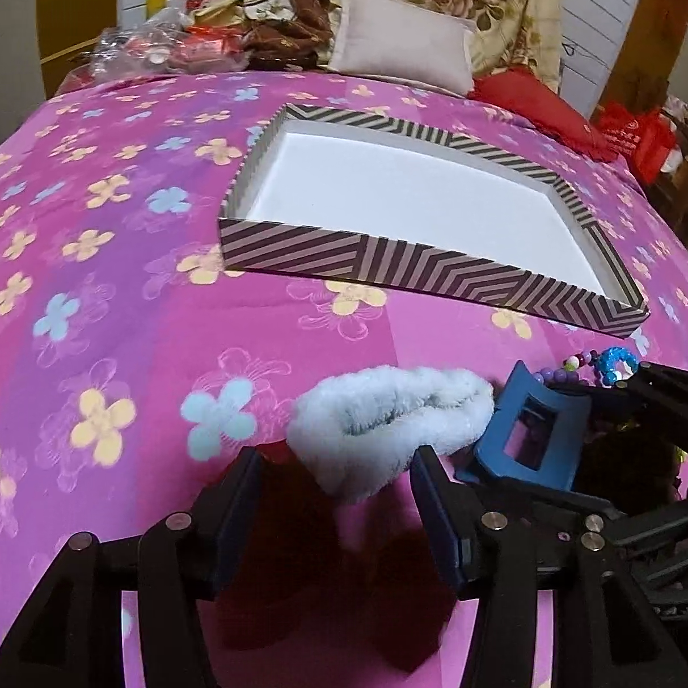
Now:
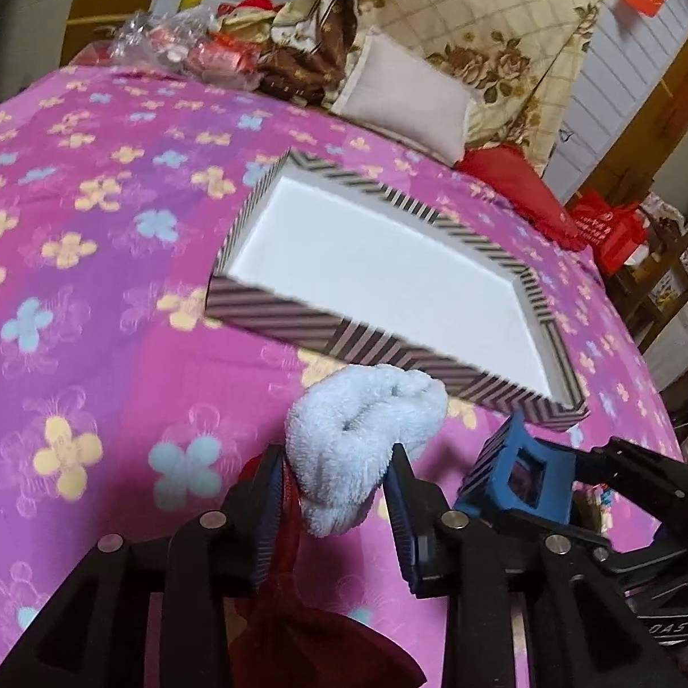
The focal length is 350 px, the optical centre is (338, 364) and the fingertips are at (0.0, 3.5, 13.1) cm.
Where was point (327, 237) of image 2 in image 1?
[342, 174]
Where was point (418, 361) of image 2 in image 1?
[453, 268]
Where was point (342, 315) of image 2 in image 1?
[360, 232]
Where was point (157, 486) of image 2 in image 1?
[192, 437]
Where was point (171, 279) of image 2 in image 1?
[189, 243]
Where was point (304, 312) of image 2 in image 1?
[321, 238]
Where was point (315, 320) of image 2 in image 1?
[334, 244]
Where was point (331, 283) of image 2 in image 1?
[353, 214]
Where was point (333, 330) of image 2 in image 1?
[354, 250]
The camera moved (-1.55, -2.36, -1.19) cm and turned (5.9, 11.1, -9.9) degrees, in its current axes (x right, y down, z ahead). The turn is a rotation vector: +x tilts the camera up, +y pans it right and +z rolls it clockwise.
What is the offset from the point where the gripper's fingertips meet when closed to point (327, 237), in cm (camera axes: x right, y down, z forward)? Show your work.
In image 1: (342, 174)
Lens distortion: too large to triangulate
Depth ≈ 29.8 cm
Right of the camera ≈ -1.0 cm
Down from the camera ≈ -11.3 cm
Offset = (right, down, depth) − fingertips = (-1.0, -11.3, 29.8) − (0.0, 3.5, 13.1) = (-1.0, -14.8, 16.7) cm
Between the fingers? no
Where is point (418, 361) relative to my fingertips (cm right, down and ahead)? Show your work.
In image 1: (453, 268)
Lens distortion: too large to triangulate
Depth ≈ 21.4 cm
Right of the camera = (x − centre x) × depth ÷ focal length = (418 − 338) × 21.4 ÷ 350 = 4.9 cm
Down from the camera = (y − centre y) × depth ÷ focal length = (361 − 364) × 21.4 ÷ 350 = -0.2 cm
Offset = (right, down, depth) − fingertips = (4.9, -0.2, 21.4) − (0.0, 3.5, 13.1) = (4.9, -3.7, 8.3) cm
Between the fingers? no
